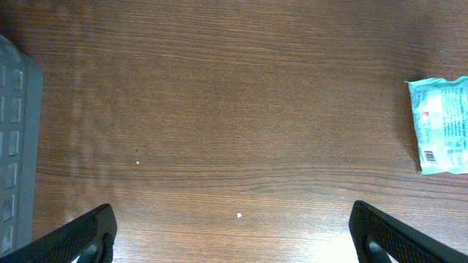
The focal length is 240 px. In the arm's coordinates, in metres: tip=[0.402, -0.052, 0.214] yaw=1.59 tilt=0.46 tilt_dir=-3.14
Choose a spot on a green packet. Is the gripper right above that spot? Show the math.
Green packet: at (439, 95)
Where the gripper would land: (232, 157)
Gap right in the image ≈ 0.257 m
Gap up in the image ≈ 0.082 m
Image right, in the arm's axes = (cos(yaw), sin(yaw)) = (cos(1.59), sin(1.59)) = (-0.019, 1.000)
Image up, in the arm's axes = (-sin(yaw), cos(yaw)) = (-1.000, -0.019)
Move = gap right × image right + gap up × image up = 0.257 × (-0.019, 1.000) + 0.082 × (-1.000, -0.019) = (-0.087, 0.255) m
Goal = tip + move = (0.402, -0.052) + (-0.087, 0.255) = (0.315, 0.203) m
Distance to move = √((-0.087)² + 0.255²) = 0.269 m
Lined up (within 0.02 m)? 0.269 ≥ 0.02, so no
